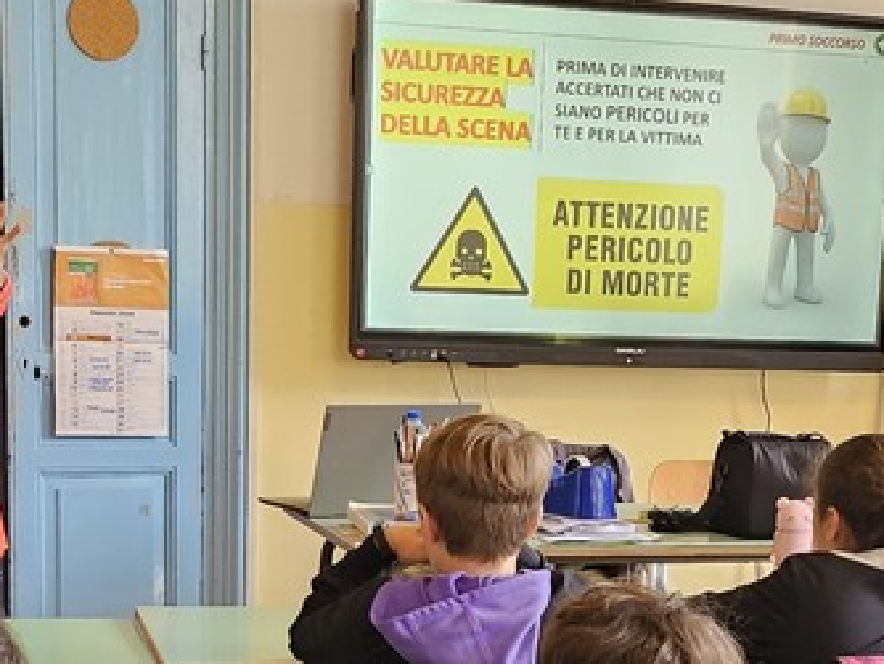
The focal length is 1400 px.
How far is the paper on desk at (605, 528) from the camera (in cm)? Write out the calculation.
Edge pixels: (538, 534), (658, 535)
Physical size ≈ 28.4 cm
Size in pixels = √((658 - 538)² + (535 - 534)²) = 120 px
Distance = focal length × physical size / size in pixels = 1400 × 28.4 / 120 = 331.3 cm
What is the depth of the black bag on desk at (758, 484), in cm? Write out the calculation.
Edge pixels: (707, 527), (829, 441)
Physical size ≈ 36.4 cm
Size in pixels = √((829 - 707)² + (527 - 441)²) = 149 px
Distance = focal length × physical size / size in pixels = 1400 × 36.4 / 149 = 342.0 cm
